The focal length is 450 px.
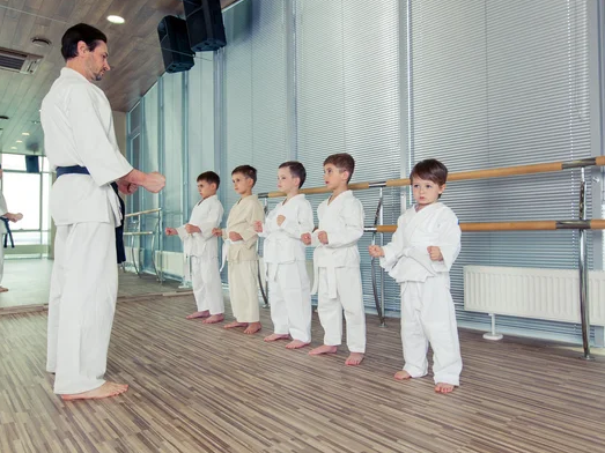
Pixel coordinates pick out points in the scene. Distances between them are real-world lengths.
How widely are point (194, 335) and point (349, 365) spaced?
4.04 feet

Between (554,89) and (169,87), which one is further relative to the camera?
(169,87)

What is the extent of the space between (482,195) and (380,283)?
3.37ft

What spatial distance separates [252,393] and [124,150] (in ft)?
9.22

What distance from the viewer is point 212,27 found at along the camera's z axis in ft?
15.0

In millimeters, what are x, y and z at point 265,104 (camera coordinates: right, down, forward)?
(-388, -1279, 4688)

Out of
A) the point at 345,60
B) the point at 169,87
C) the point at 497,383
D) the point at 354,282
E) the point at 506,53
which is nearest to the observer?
the point at 497,383

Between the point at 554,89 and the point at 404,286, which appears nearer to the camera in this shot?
the point at 404,286

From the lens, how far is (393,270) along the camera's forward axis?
2.12m

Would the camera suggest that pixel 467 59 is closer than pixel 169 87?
Yes

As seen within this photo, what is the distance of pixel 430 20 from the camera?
3.30m

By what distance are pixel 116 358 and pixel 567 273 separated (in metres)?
2.50

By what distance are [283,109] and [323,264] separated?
7.96 ft

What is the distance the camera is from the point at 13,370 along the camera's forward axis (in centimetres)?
226

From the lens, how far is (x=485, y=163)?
2990 mm

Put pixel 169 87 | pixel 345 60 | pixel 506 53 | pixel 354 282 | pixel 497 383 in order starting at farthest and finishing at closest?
pixel 169 87
pixel 345 60
pixel 506 53
pixel 354 282
pixel 497 383

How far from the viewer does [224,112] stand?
524 centimetres

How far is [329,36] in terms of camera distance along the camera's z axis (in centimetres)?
403

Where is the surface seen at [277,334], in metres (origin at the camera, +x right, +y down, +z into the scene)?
(-0.16, 0.70, 2.87)

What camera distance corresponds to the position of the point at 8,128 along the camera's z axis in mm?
3664

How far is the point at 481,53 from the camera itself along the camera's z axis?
3011mm

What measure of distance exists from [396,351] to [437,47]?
218cm

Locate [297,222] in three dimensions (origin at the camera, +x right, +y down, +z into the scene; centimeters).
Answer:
(-3, -2, 275)
